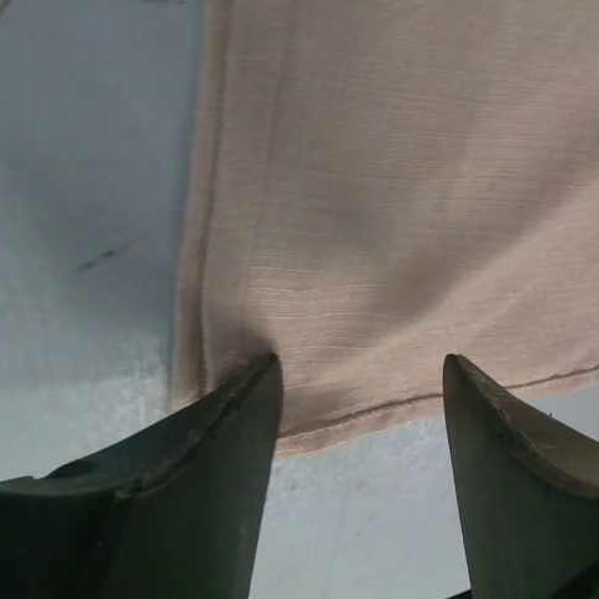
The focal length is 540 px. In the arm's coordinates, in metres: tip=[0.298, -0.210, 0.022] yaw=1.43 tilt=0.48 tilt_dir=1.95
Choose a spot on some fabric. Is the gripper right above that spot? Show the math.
Fabric: pixel (553, 187)
Where the gripper would land: (339, 342)
Gap right in the image ≈ 0.068 m
Gap up in the image ≈ 0.036 m
Image right, in the arm's axes = (cos(yaw), sin(yaw)) = (cos(1.43), sin(1.43)) = (0.140, 0.990)
Image up, in the arm's axes = (-sin(yaw), cos(yaw)) = (-0.990, 0.140)
Move = gap right × image right + gap up × image up = 0.068 × (0.140, 0.990) + 0.036 × (-0.990, 0.140) = (-0.026, 0.072) m
New position = tip + move = (0.298, -0.210) + (-0.026, 0.072) = (0.272, -0.138) m
Length of the move = √((-0.026)² + 0.072²) = 0.077 m
Lined up (within 0.02 m)? 0.077 ≥ 0.02, so no
